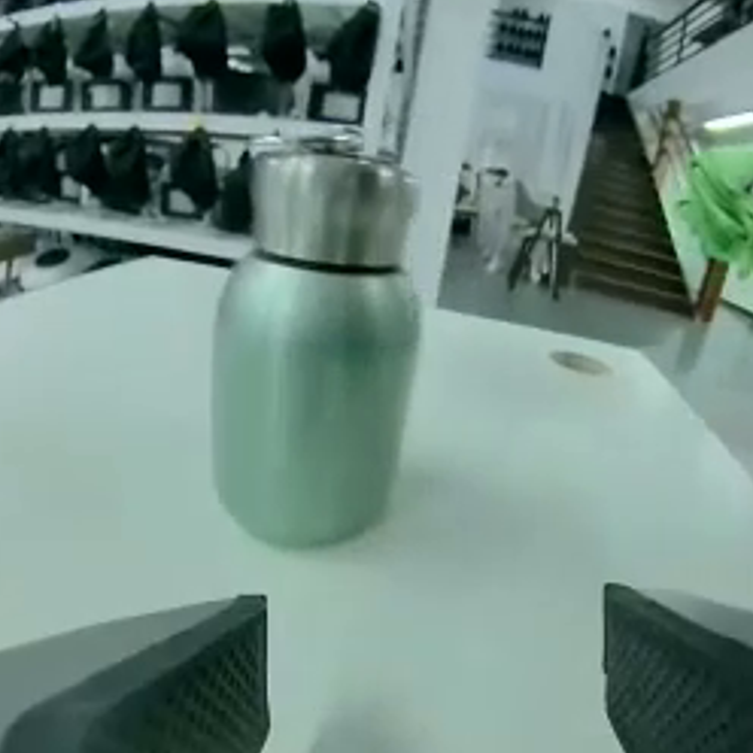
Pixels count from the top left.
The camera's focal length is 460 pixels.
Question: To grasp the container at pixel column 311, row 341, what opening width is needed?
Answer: 0.070 metres

